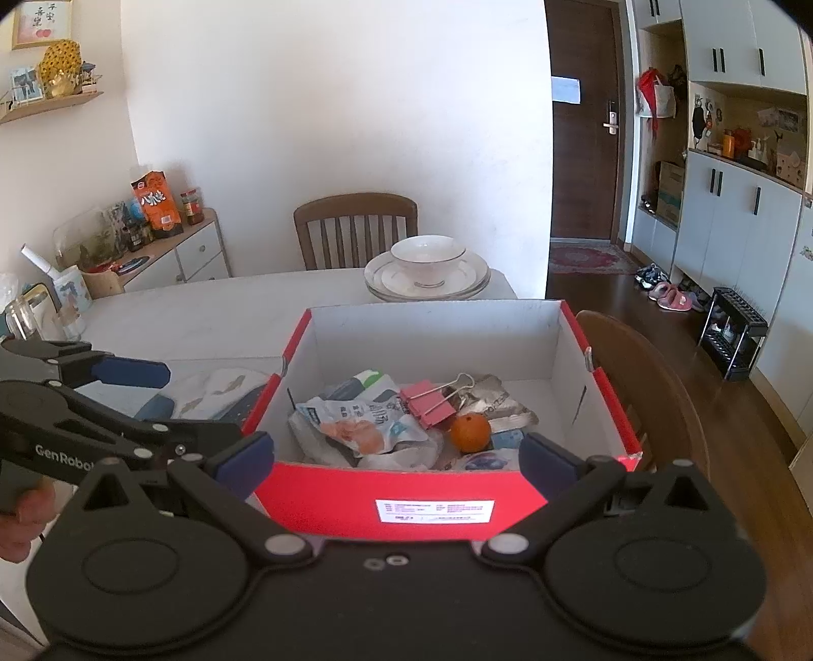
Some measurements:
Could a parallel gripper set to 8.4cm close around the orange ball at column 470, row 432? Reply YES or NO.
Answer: YES.
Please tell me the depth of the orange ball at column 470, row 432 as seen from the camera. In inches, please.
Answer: Approximately 12.4in.
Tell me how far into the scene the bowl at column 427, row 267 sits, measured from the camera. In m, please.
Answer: 0.535m from the camera.
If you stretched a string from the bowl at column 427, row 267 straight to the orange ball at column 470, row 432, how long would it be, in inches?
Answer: Looks like 11.4in.
